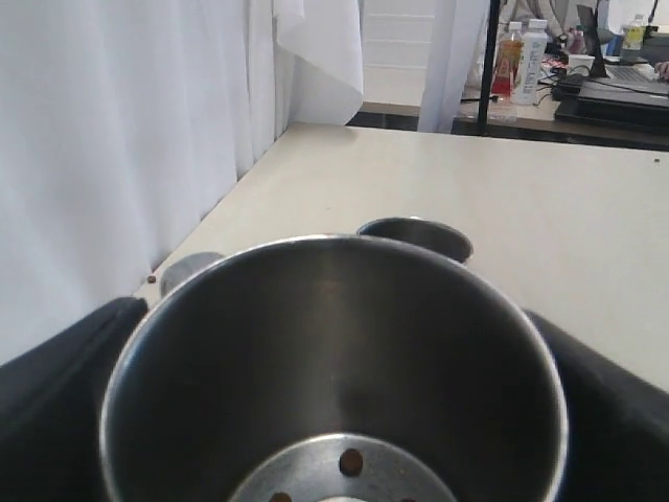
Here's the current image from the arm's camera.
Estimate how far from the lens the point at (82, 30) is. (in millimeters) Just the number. 352
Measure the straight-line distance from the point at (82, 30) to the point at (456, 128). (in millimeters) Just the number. 937
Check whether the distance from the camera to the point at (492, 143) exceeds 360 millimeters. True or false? True.
